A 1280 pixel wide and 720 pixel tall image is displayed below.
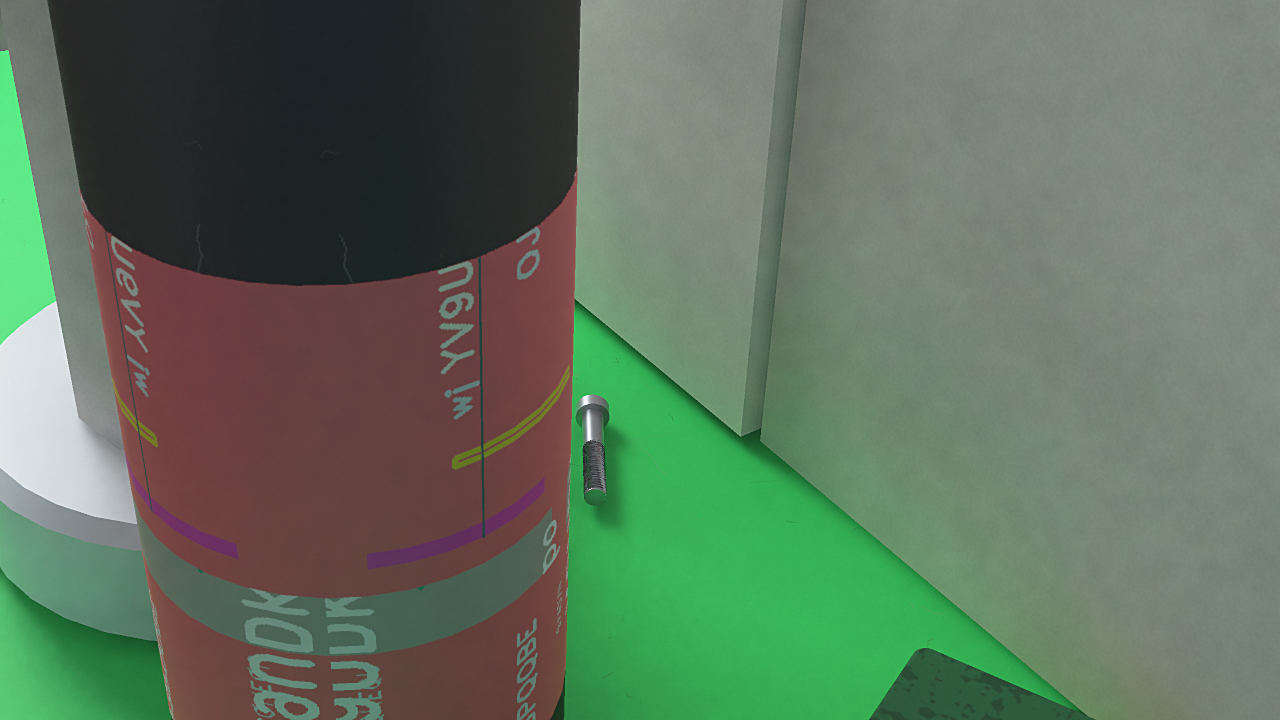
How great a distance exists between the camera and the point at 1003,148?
334 mm

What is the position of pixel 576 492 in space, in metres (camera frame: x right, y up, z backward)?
(-0.017, -0.035, -0.424)

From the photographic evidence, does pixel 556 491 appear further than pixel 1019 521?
No

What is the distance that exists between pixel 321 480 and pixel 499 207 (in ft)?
0.16

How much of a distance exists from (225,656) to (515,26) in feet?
0.39

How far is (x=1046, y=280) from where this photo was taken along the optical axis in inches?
13.20

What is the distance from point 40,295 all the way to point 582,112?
17.6 cm

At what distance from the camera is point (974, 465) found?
0.37 m

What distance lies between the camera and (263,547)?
0.25m

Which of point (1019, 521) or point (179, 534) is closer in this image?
point (179, 534)

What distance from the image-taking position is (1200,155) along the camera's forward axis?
0.963 feet

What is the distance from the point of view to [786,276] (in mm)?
411

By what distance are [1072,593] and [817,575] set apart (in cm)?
6.8

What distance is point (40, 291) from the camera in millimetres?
492

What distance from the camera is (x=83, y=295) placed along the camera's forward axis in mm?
354

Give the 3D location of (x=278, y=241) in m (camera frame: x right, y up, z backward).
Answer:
(-0.049, 0.016, -0.218)

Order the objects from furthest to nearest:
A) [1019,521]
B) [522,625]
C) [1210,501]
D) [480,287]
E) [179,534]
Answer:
[1019,521] → [1210,501] → [522,625] → [179,534] → [480,287]

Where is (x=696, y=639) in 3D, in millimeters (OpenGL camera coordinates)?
(13, -66, -381)

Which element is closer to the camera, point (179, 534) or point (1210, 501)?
point (179, 534)

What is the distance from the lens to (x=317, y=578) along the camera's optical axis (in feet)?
0.83

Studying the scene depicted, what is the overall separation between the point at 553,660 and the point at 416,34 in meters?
0.13

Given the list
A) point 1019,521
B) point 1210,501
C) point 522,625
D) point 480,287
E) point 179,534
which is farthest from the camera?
point 1019,521
